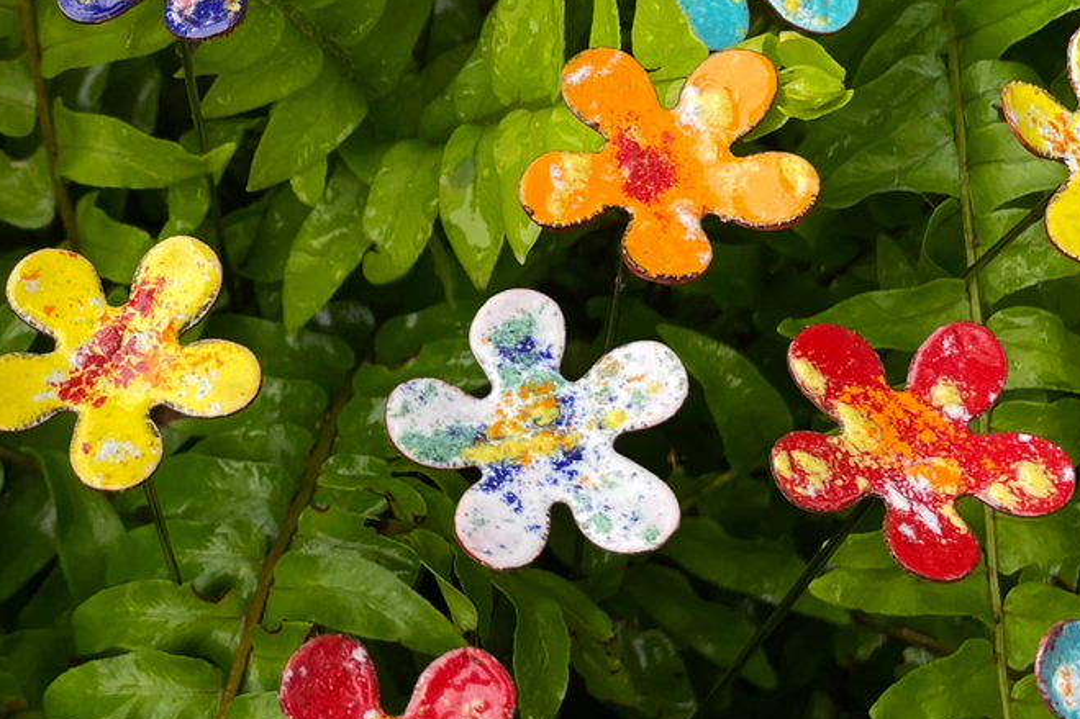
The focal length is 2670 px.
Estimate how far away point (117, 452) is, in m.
0.346
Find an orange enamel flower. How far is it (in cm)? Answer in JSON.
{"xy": [669, 159], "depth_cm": 36.2}
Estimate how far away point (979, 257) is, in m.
0.412
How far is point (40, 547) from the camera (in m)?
0.447
